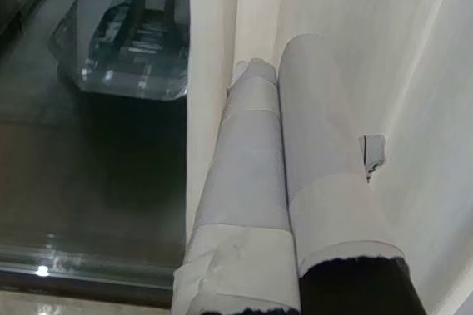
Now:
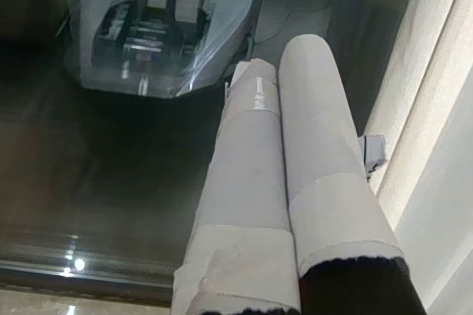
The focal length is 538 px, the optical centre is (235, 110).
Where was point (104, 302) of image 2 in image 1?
[29, 296]
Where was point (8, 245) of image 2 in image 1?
out of view
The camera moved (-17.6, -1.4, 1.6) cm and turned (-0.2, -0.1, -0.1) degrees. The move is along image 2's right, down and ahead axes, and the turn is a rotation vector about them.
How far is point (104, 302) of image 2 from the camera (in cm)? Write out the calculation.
In image 1: (29, 296)
Lens distortion: small
Corrected for the turn = (29, 296) rotated by (0.2, 0.1, 0.1) degrees = (30, 293)
Parallax in x = 30 − 104 = -74 px
Pixels from centre = 30 − 235 = -205 px
Depth = (focal length × move right − pixels from centre × move ahead) / parallax = (538 × (-17.6) − (-205) × 1.6) / (-74) = (-9468.8 − (-328)) / (-74) = -9140.8 / (-74) = 123.5 cm
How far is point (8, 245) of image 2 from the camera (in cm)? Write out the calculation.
In image 1: out of view, so can't triangulate
Depth by eye ≈ 116.7 cm
